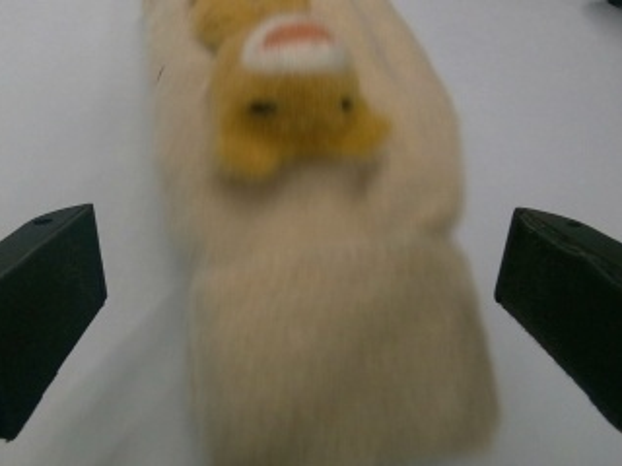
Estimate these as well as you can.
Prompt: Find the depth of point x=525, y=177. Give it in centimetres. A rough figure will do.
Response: Approx. 17 cm

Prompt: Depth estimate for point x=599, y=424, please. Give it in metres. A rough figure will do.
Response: Approx. 0.14 m

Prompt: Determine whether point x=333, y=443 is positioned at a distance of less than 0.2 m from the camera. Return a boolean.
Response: True

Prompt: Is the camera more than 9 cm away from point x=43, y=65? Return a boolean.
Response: True

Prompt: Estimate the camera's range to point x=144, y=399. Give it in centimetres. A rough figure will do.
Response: Approx. 12 cm

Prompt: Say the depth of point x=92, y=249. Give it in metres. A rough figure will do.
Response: Approx. 0.08 m

